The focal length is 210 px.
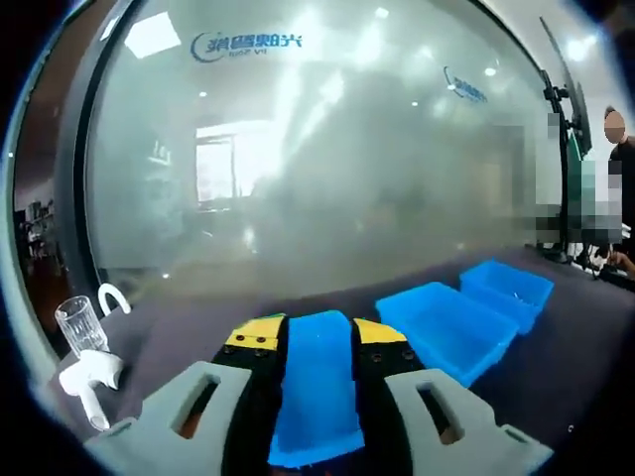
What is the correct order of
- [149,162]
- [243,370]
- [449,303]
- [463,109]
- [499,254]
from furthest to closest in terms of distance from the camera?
[499,254]
[463,109]
[149,162]
[449,303]
[243,370]

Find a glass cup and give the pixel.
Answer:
[80,325]

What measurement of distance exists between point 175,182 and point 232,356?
0.354 m

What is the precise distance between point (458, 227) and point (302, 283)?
17.36 inches

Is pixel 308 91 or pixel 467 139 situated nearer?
pixel 308 91

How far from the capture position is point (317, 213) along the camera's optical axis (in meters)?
0.383

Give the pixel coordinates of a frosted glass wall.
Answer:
(346, 148)

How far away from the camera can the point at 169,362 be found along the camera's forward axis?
178 millimetres

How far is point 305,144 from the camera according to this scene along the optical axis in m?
0.353

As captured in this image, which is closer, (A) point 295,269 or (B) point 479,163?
(A) point 295,269

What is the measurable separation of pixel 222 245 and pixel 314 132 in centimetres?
26.2

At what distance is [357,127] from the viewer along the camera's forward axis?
372 mm

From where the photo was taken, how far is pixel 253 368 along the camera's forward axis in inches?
2.51

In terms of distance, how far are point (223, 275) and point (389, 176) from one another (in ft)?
1.248

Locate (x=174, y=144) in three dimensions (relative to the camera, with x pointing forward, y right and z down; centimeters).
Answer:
(28.7, -27.1, -15.3)

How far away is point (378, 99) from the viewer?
0.371 m

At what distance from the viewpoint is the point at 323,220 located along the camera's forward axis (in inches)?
15.29

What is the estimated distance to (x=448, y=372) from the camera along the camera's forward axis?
0.125 m

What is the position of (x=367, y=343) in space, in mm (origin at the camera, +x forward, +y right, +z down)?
(79, 19, 49)

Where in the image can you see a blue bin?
(313, 397)
